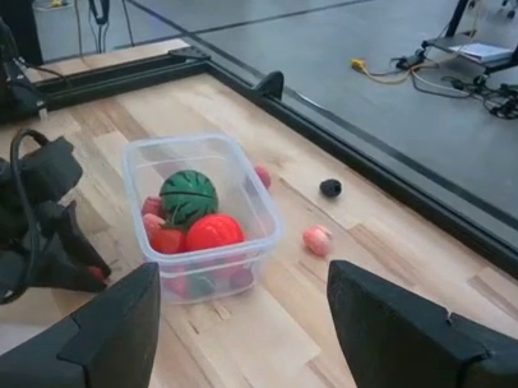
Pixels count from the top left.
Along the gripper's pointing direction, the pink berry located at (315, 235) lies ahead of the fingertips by 29.7 centimetres.
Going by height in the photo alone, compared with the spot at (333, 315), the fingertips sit higher.
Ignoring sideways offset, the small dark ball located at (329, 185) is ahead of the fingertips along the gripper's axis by 38.8 centimetres.
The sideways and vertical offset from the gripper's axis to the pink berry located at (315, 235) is 10.4 centimetres to the right and 12.6 centimetres down.
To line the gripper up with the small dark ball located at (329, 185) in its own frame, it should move 14.1 centimetres to the right and 10.1 centimetres down.
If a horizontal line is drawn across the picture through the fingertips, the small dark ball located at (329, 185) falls above it.
